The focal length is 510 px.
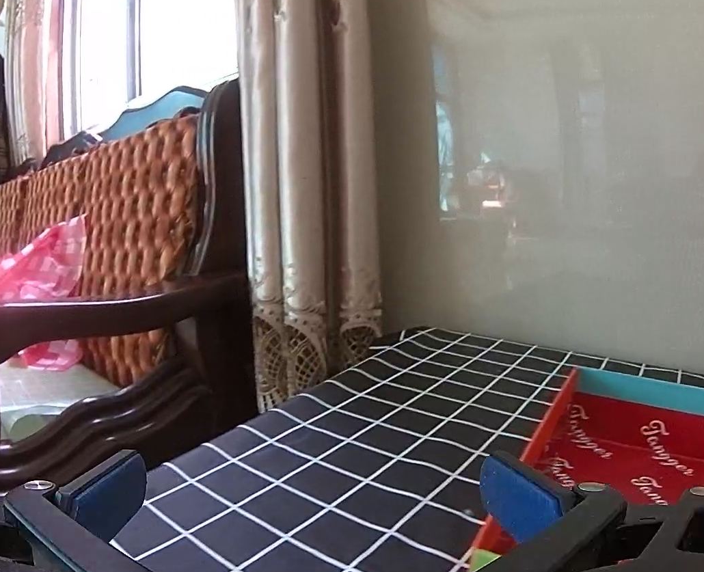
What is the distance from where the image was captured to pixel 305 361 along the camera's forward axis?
0.66m

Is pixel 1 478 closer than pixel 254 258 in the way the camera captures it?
Yes

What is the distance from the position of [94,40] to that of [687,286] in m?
1.69

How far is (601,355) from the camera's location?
0.57 meters

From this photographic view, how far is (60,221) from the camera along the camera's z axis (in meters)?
1.09

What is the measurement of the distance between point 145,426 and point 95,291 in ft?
1.25

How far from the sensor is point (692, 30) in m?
0.44

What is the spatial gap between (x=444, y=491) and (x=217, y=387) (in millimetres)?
517

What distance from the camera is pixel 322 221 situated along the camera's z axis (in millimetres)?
650

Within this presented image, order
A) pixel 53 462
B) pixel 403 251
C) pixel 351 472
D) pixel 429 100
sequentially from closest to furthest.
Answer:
pixel 351 472 < pixel 53 462 < pixel 429 100 < pixel 403 251

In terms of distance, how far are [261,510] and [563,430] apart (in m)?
0.23

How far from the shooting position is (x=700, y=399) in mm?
306

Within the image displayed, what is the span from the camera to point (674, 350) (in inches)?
20.34

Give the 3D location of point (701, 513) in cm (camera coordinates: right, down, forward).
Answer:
(7.1, 4.2, 7.6)

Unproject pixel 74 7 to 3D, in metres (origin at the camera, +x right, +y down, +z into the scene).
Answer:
(-0.958, -1.027, 1.429)

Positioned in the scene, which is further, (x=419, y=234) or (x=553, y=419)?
(x=419, y=234)

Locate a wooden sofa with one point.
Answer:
(62, 298)

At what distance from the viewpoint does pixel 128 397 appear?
671 mm
